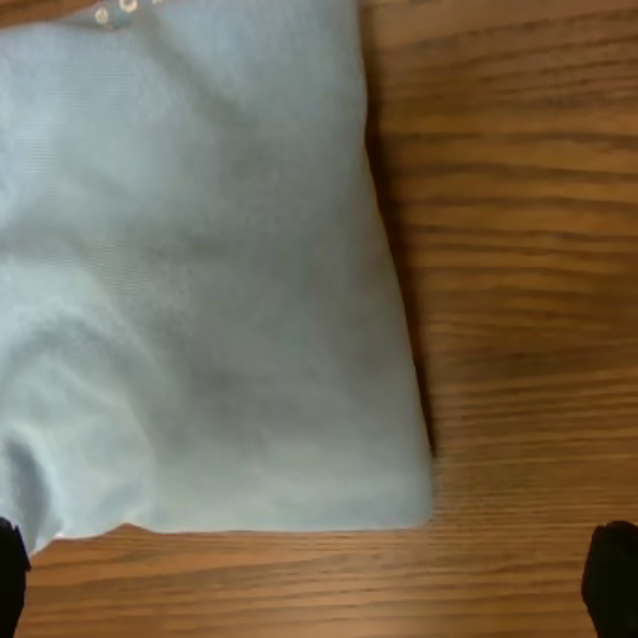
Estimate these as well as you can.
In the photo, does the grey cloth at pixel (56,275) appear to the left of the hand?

yep

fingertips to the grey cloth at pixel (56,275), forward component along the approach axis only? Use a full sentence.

The axial distance from the jaws to the grey cloth at pixel (56,275) is 4.2in.

